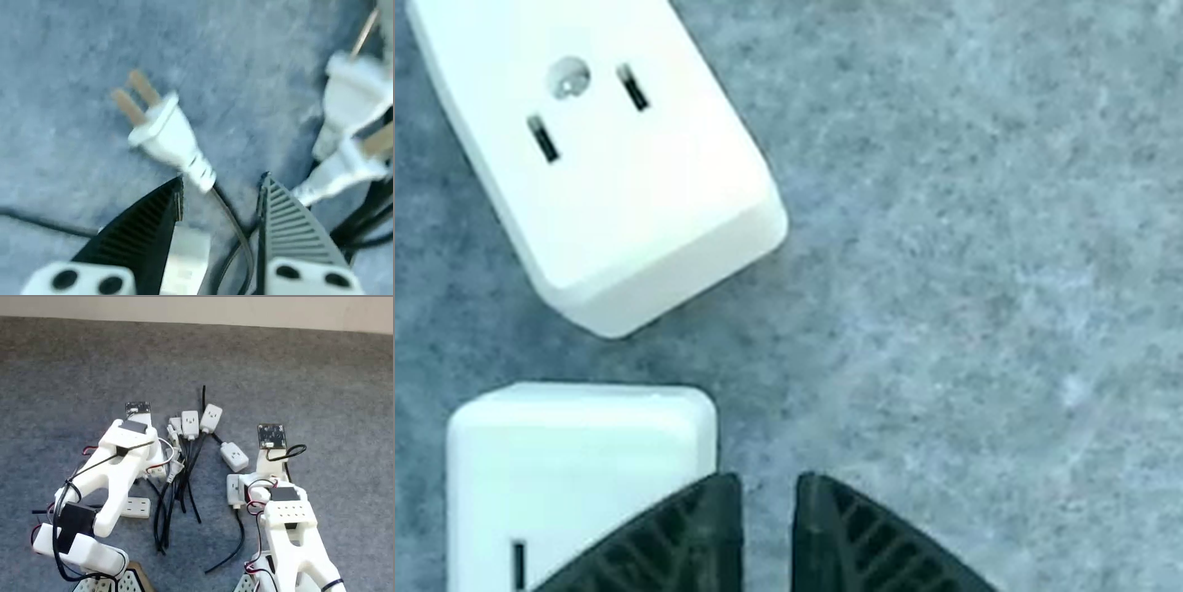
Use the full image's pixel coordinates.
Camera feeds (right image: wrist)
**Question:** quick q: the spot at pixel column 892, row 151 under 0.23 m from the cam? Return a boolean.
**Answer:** True

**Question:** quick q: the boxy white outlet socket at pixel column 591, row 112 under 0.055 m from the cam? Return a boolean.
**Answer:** False

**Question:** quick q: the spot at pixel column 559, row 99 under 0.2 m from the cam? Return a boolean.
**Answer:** True

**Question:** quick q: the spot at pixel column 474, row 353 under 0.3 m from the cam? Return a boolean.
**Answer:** True

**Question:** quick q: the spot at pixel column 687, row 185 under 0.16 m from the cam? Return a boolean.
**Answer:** True

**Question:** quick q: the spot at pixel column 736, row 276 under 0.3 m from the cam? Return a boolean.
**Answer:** True

